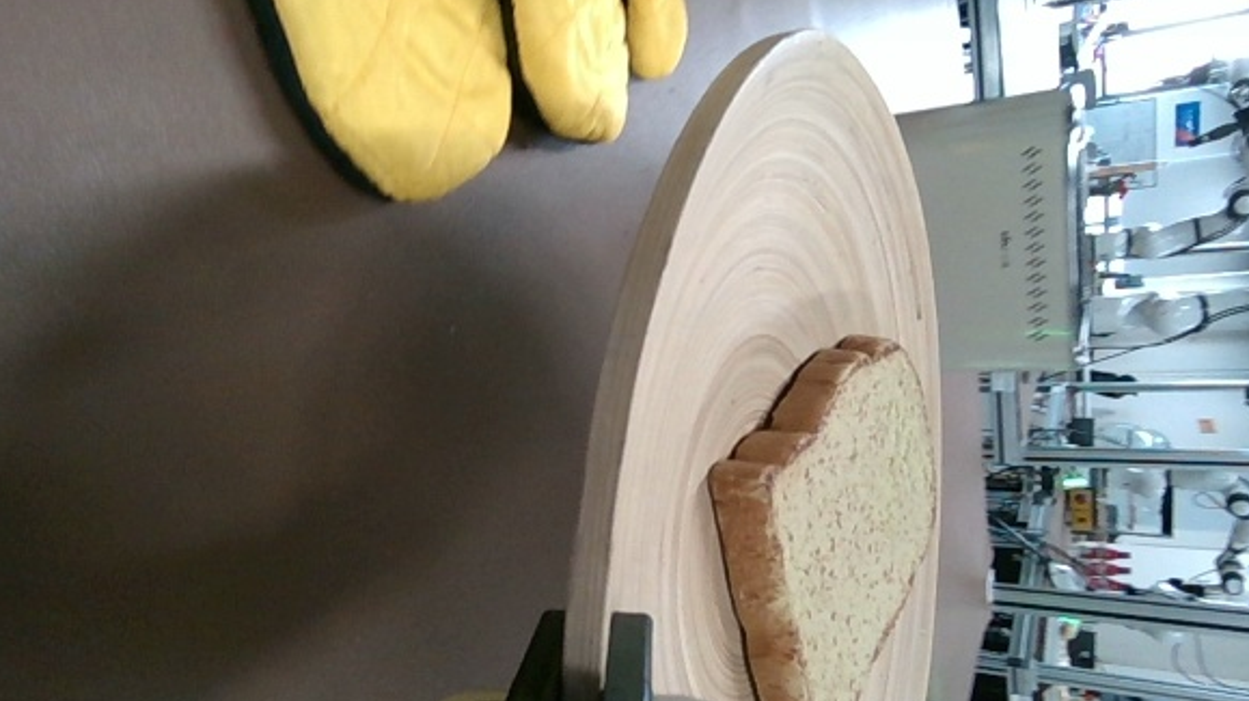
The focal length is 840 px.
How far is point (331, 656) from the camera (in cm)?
24.3
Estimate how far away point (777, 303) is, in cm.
26.9
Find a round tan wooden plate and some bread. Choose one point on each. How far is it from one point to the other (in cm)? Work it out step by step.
Round tan wooden plate: pixel (781, 244), depth ≈ 26.0 cm
Bread: pixel (825, 497), depth ≈ 27.1 cm
Gap across the image ≈ 8.2 cm
Depth gap = 27.1 − 26.0 = 1.1 cm
Straight-line distance = √(gap across the image² + depth gap²) = √(8.2² + 1.1²) = 8.3 cm
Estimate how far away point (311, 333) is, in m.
0.24
